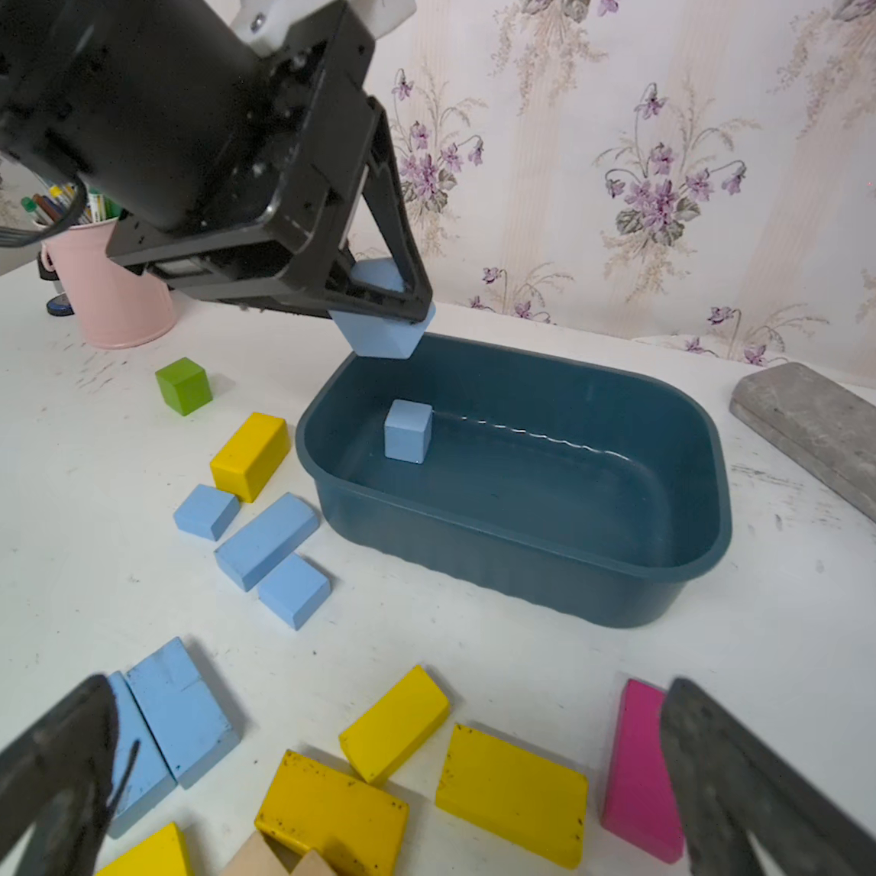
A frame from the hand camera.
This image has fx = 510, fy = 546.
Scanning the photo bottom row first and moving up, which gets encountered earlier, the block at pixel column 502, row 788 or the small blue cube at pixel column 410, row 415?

the block

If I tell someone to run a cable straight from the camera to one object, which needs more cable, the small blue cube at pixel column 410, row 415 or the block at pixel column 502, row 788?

the small blue cube

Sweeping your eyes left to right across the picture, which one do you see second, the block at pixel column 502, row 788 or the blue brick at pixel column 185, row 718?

the block

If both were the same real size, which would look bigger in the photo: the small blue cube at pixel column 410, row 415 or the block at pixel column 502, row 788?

the block

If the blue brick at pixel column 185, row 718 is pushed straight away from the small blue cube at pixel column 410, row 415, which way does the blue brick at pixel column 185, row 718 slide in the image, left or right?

left

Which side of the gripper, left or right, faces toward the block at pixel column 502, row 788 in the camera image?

right

